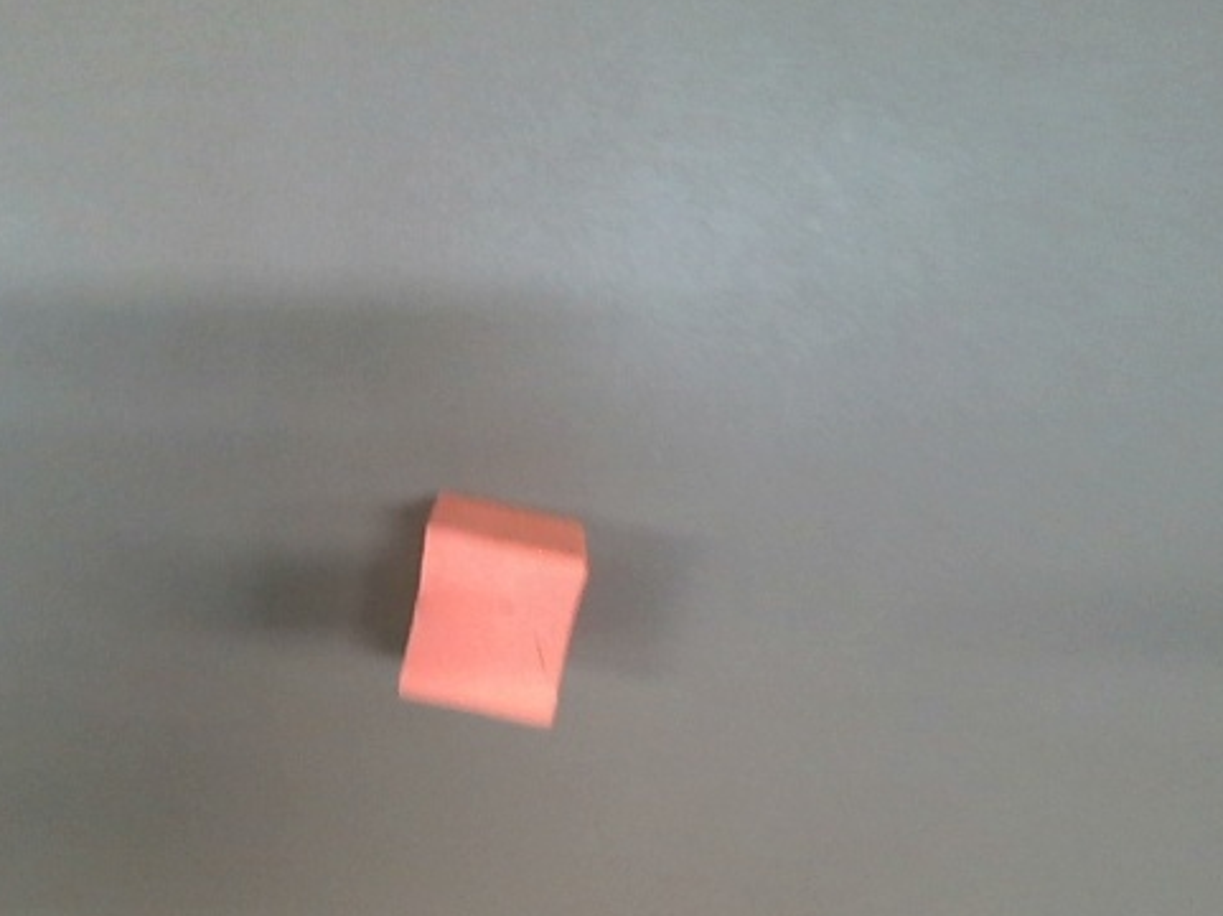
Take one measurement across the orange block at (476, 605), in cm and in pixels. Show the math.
Physical size ≈ 5.8 cm
Endpoints: (416, 592), (572, 627)
Apparent size = sqrt((572 - 416)^2 + (627 - 592)^2) = 160 px
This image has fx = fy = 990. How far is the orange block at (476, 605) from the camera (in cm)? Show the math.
Depth = focal length * physical size / apparent size = 990 * 5.8 / 160 = 35.9 cm
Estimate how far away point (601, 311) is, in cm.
37.9
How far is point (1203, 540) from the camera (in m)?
0.397
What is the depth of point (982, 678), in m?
0.418
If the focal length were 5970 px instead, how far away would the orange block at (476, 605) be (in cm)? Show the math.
Depth = focal length * physical size / apparent size = 5970 * 5.8 / 160 = 216.4 cm
